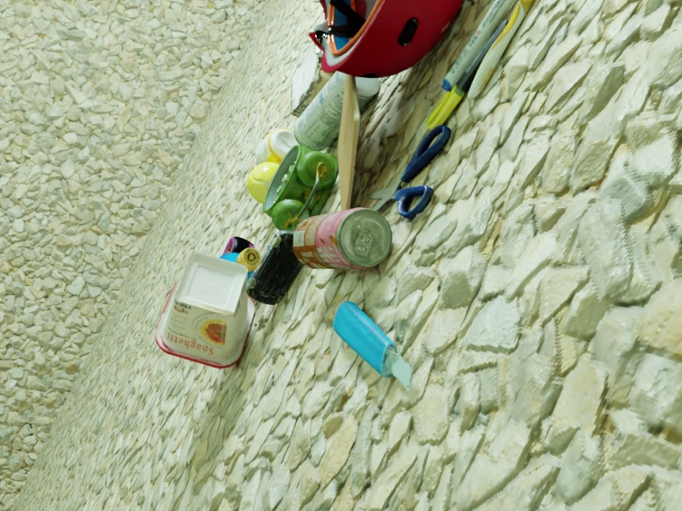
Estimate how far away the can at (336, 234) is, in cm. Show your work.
Edges: (292, 238), (392, 238)
Physical size ≈ 9.9 cm
Apparent size = 392 − 292 = 100 px
Focal length ≈ 830 px
Depth = focal length × physical size / apparent size = 830 × 9.9 / 100 = 82.2 cm
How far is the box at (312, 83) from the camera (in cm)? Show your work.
Edges: (321, 52), (292, 114)
Physical size ≈ 10.6 cm
Apparent size = √((321 − 292)² + (114 − 52)²) = 68 px
Depth = focal length × physical size / apparent size = 830 × 10.6 / 68 = 129.4 cm
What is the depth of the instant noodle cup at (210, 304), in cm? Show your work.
Edges: (221, 257), (191, 361)
Physical size ≈ 13.7 cm
Apparent size = √((221 − 191)² + (361 − 257)²) = 108 px
Depth = focal length × physical size / apparent size = 830 × 13.7 / 108 = 105.3 cm
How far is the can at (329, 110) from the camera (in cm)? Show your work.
Edges: (364, 77), (302, 145)
Physical size ≈ 12.4 cm
Apparent size = √((364 − 302)² + (145 − 77)²) = 92 px
Depth = focal length × physical size / apparent size = 830 × 12.4 / 92 = 111.9 cm
